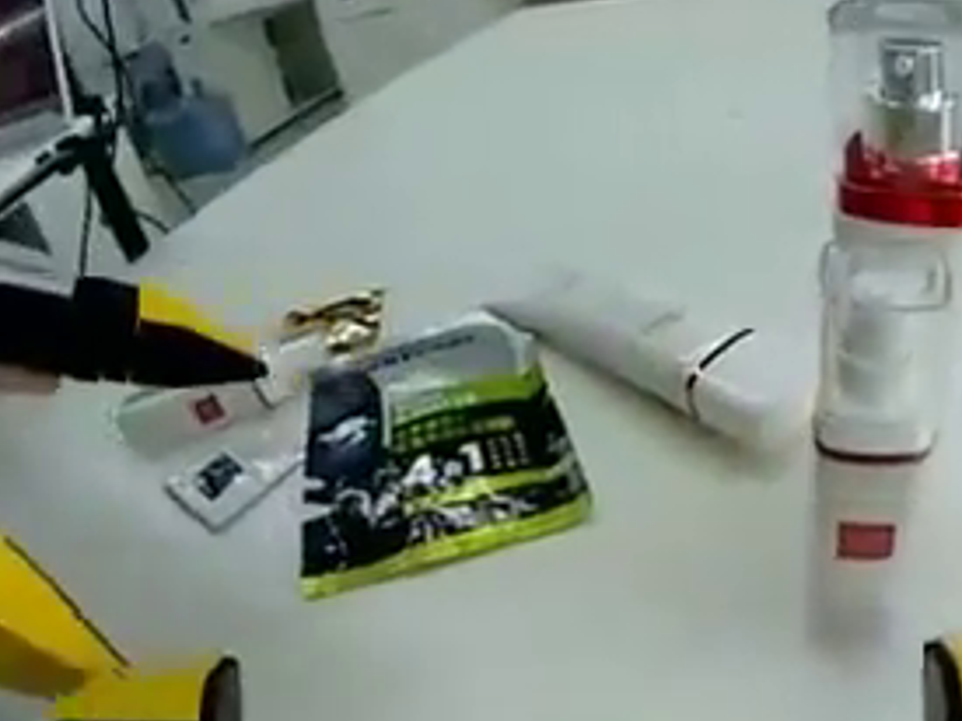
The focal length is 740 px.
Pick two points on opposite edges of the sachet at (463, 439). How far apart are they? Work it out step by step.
Real size: about 11.8 cm
Edges: (302, 494), (558, 408)
Apparent size = sqrt((558 - 302)^2 + (494 - 408)^2) = 270 px
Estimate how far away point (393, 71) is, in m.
2.859
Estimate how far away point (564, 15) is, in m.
1.047
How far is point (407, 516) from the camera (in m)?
0.276
